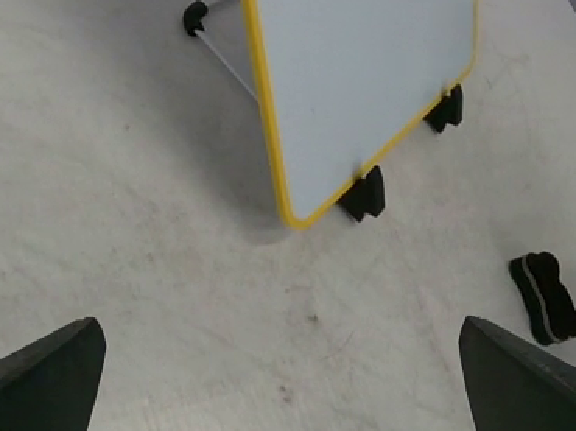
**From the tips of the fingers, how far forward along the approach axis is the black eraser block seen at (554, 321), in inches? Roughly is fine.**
7 inches ahead.

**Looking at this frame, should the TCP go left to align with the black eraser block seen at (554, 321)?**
No

